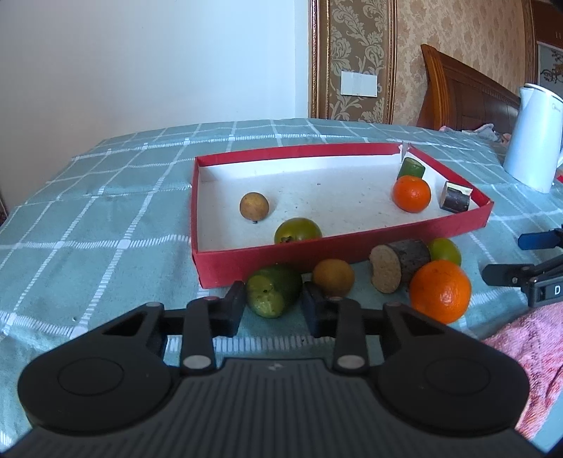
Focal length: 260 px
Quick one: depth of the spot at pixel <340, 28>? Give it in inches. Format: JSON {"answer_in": 27.7}
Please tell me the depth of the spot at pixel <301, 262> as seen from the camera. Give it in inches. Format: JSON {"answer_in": 7.0}
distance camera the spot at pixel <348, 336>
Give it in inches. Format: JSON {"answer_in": 2.9}
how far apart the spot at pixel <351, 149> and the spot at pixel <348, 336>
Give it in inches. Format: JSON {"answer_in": 12.8}
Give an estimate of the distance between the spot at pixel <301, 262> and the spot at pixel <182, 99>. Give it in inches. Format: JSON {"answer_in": 30.6}
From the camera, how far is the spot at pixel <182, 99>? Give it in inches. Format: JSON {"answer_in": 29.4}
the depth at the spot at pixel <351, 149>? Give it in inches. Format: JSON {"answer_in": 13.9}
